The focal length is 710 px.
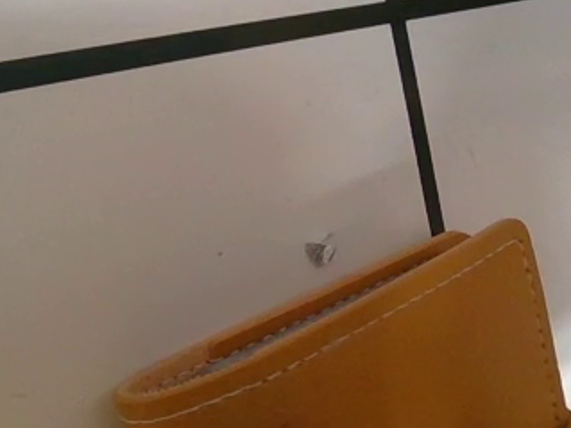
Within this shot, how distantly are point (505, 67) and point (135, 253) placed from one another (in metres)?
0.091

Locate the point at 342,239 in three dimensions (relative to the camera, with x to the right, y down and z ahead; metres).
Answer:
(0.010, 0.004, 0.126)

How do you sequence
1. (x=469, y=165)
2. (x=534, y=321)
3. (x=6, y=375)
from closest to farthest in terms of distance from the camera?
(x=6, y=375), (x=534, y=321), (x=469, y=165)

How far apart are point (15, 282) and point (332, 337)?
44mm

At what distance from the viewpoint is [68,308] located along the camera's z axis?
0.320 ft

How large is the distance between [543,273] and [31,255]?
0.365 ft

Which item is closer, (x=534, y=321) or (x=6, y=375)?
(x=6, y=375)

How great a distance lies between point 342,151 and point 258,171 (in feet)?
0.059

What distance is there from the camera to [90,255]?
10.0 cm

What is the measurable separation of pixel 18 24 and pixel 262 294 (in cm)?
5.5

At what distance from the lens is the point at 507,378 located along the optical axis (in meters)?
0.119

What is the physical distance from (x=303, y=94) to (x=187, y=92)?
22 mm

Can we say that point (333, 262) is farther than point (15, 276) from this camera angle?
Yes

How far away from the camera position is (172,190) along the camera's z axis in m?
0.107

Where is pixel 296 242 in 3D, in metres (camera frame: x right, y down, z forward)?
(0.002, 0.005, 0.120)

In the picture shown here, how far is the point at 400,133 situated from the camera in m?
0.134

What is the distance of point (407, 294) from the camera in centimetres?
10.9

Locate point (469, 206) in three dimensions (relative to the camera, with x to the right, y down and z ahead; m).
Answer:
(0.037, -0.001, 0.144)

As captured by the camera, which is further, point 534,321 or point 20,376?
point 534,321

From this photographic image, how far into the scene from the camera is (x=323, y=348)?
0.100 metres

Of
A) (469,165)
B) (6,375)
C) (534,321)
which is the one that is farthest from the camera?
(469,165)

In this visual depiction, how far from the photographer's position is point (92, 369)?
0.099m

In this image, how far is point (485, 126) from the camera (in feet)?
0.483
